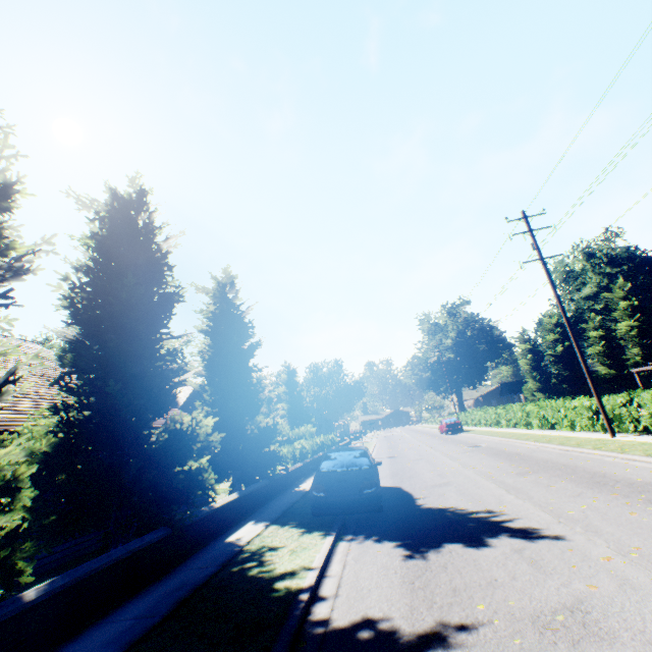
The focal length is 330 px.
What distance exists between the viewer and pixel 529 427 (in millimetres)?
24391

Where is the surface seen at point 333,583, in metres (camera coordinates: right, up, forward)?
(0.12, -4.07, 5.16)

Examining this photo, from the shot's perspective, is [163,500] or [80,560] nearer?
[163,500]

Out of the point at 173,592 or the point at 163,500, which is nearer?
the point at 173,592

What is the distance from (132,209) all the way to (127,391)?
608cm

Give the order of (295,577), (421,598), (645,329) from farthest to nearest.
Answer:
1. (645,329)
2. (295,577)
3. (421,598)

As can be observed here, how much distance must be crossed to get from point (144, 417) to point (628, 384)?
5778 cm

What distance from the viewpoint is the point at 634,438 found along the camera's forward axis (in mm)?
13086

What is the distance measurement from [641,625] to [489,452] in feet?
48.1

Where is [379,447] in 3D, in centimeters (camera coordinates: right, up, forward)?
(529, -1203, 3222)

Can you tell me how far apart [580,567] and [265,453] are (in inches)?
440

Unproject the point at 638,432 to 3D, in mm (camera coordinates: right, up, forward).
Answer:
(13656, -4656, 14258)

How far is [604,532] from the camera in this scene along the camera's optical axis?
5.36 metres

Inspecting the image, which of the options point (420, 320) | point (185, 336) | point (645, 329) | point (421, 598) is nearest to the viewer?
point (421, 598)

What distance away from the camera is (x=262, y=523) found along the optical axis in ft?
30.4

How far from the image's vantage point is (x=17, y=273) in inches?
240

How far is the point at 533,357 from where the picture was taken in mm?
47062

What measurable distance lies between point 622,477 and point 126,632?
1107 centimetres

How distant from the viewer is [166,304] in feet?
30.3

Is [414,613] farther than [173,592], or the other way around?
[173,592]

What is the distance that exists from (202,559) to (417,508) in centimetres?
527

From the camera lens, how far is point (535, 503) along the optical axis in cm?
737

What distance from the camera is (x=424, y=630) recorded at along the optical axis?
12.0 feet
